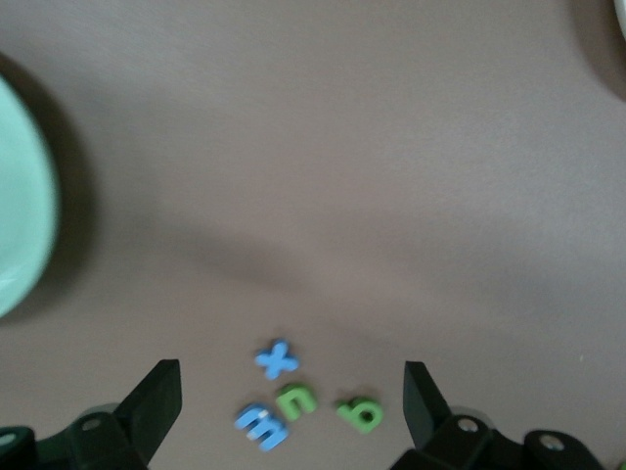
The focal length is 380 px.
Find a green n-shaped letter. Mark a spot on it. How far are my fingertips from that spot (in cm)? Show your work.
Where the fingertips would meet: at (292, 382), depth ≈ 16.4 cm
Green n-shaped letter: at (296, 399), depth ≈ 28.9 cm
Forward = object depth − fingertip depth = 28.9 − 16.4 = 12.5 cm
Right of the fingertips ≈ -0.4 cm
Down from the fingertips ≈ 6.1 cm
Straight-line distance = √(forward² + right² + down²) = √(12.5² + (-0.4)² + 6.1²) = 13.9 cm
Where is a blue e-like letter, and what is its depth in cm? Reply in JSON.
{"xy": [261, 425], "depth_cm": 28.8}
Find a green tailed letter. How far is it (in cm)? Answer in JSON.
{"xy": [360, 413], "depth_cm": 29.1}
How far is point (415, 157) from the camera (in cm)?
24.8
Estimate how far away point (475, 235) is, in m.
0.260
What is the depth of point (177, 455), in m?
0.302
